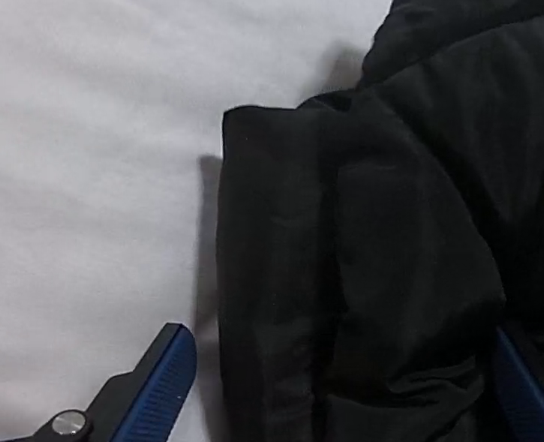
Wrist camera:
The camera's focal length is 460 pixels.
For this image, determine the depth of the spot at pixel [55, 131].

Estimated at 12.1 cm.

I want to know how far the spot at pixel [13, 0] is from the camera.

It's 13.1 cm away.

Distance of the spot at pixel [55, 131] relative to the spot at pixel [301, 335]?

It's about 8.8 cm.

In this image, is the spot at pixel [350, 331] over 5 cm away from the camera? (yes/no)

Yes.

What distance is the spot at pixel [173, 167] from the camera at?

13.2 cm or so.

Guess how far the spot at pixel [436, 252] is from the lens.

Roughly 9.1 cm from the viewpoint.

